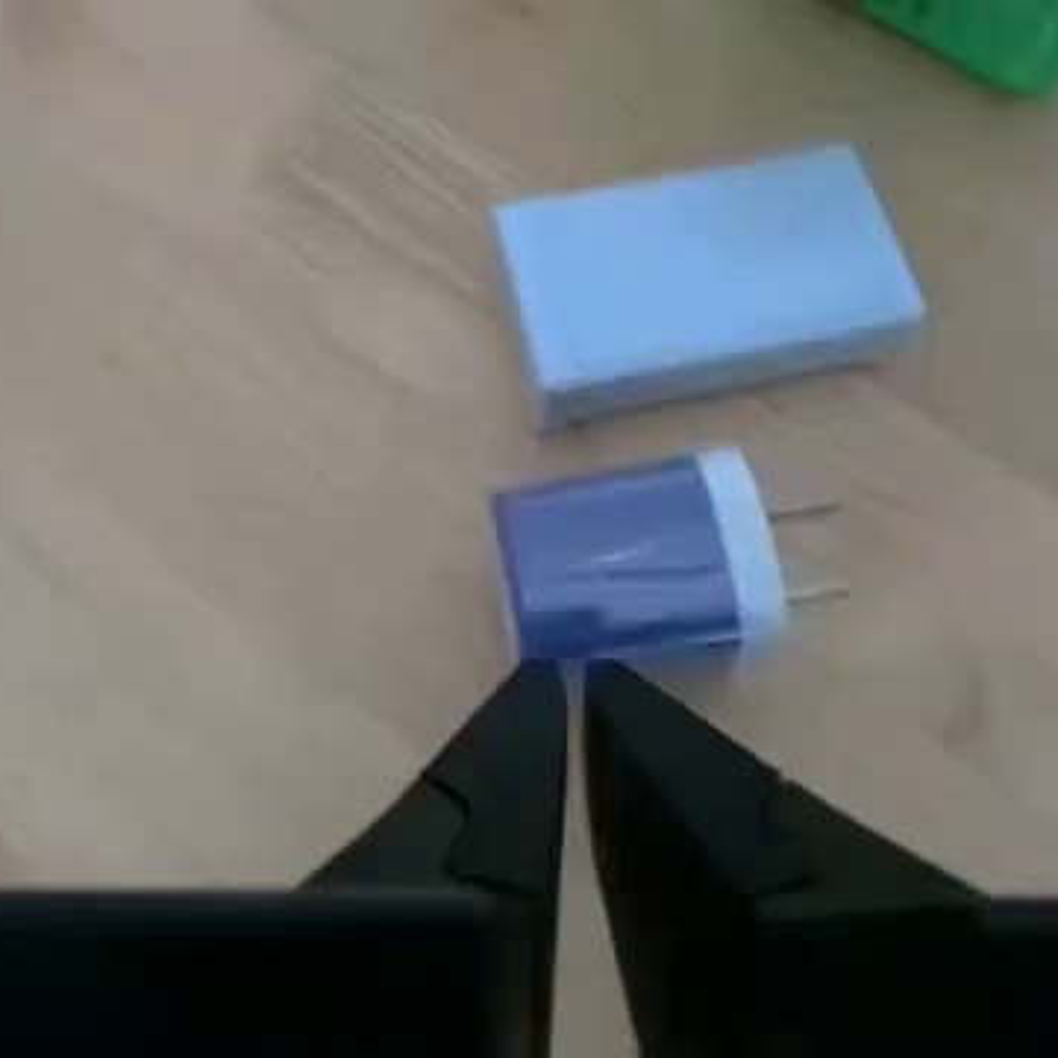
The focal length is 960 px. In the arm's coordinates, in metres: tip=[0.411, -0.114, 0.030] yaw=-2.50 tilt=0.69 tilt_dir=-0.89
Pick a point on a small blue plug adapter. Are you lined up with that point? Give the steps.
Small blue plug adapter: at (642, 565)
Spot straight below the gripper: (560, 734)
Error right in the picture ≈ 0.009 m
Error up in the picture ≈ 0.017 m
Picture right, in the arm's axes = (cos(yaw), sin(yaw)) = (cos(-2.50), sin(-2.50)) = (-0.801, -0.598)
Picture up, in the arm's axes = (-sin(yaw), cos(yaw)) = (0.598, -0.801)
Move = error right * picture right + error up * picture up = 0.009 * (-0.801, -0.598) + 0.017 * (0.598, -0.801) = (0.003, -0.019) m
Target = tip + move = (0.411, -0.114) + (0.003, -0.019) = (0.414, -0.133) m
Distance to move = sqrt(0.003^2 + (-0.019)^2) = 0.019 m
Lined up (within 0.02 m)? 0.019 < 0.02, so yes
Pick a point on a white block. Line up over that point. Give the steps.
White block: at (712, 280)
Spot straight below the gripper: (560, 734)
Error right in the picture ≈ 0.025 m
Error up in the picture ≈ 0.066 m
Picture right, in the arm's axes = (cos(yaw), sin(yaw)) = (cos(-2.50), sin(-2.50)) = (-0.801, -0.598)
Picture up, in the arm's axes = (-sin(yaw), cos(yaw)) = (0.598, -0.801)
Move = error right * picture right + error up * picture up = 0.025 * (-0.801, -0.598) + 0.066 * (0.598, -0.801) = (0.019, -0.068) m
Target = tip + move = (0.411, -0.114) + (0.019, -0.068) = (0.430, -0.182) m
Distance to move = sqrt(0.019^2 + (-0.068)^2) = 0.071 m
Lined up before moving (within 0.02 m)? 0.071 >= 0.02, so no
